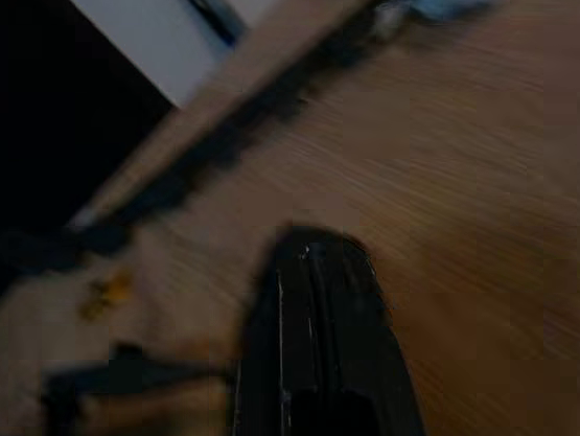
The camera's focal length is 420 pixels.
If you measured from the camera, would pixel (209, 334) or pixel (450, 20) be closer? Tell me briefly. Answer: Pixel (209, 334).
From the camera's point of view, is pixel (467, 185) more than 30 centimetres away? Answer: No.
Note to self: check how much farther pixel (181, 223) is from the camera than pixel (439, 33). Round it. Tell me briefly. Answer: by 4 centimetres
